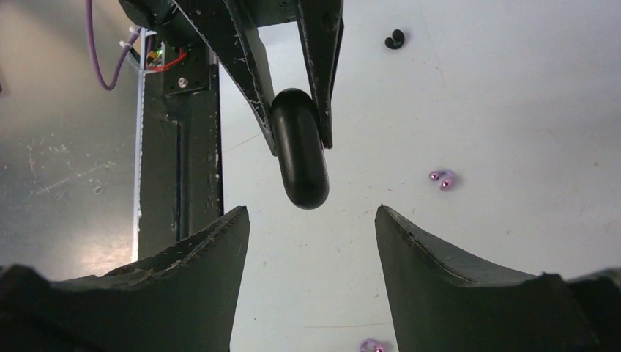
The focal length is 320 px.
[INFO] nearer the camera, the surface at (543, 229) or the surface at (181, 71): the surface at (543, 229)
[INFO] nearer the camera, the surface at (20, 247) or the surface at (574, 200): the surface at (574, 200)
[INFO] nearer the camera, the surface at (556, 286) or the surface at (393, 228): the surface at (556, 286)
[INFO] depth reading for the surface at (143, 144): 459mm
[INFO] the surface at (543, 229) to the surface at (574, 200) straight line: 50mm
